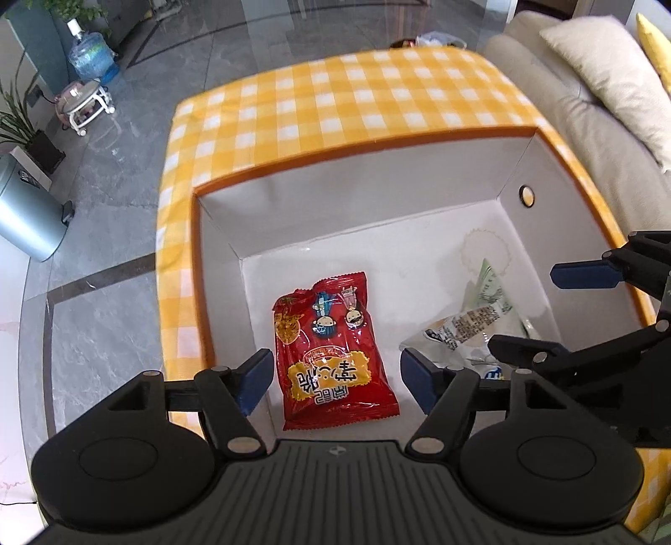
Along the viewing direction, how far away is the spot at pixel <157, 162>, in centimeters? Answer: Approximately 89.9 cm.
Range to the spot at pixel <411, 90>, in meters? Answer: Approximately 0.384 m.
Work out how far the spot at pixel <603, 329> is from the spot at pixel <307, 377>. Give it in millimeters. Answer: Approximately 247 mm.
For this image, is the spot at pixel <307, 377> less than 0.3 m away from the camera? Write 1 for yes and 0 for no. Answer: 1
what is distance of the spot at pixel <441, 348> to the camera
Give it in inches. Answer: Approximately 8.4 in.
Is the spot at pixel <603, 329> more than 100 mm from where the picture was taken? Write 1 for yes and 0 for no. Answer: 1
